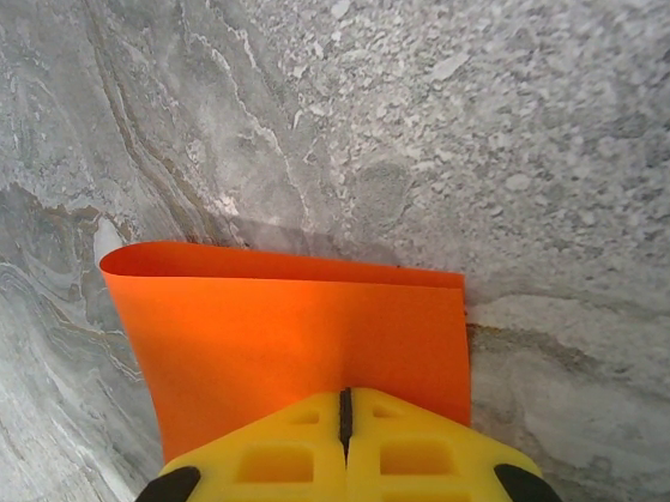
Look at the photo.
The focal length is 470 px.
### From this vantage point, how far off is point <138, 397>? [cm]
15.1 cm

### Tell me the distance between point <138, 397> and point <8, 405>. [cm]
13.0 cm

### From where the camera sits, does point <8, 405> lie nearer than point <579, 80>? Answer yes or no.
no

### Estimate depth: point <502, 36>. [cm]
6.5 cm

### Estimate depth: point <297, 237>. [cm]
9.6 cm

